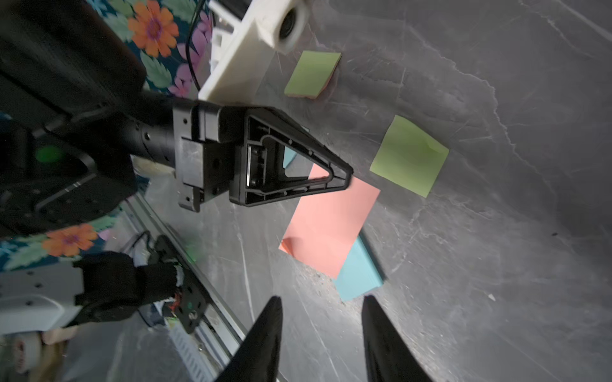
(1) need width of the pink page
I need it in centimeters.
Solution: about 5.0 cm
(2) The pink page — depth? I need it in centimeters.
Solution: about 16.3 cm
